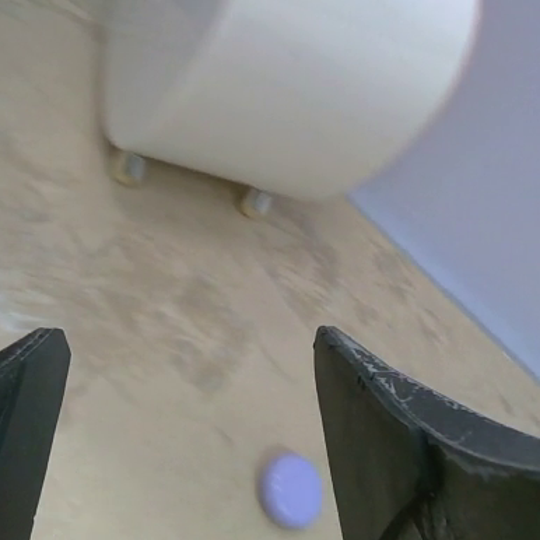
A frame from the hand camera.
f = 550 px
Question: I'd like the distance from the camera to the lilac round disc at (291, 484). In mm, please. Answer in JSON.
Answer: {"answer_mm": 380}

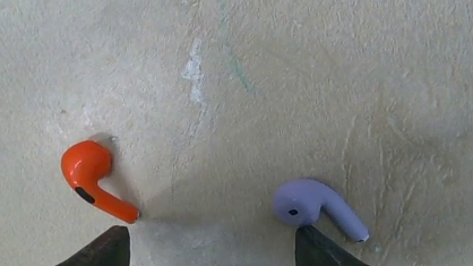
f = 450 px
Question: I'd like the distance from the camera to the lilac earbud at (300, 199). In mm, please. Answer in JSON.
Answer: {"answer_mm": 146}

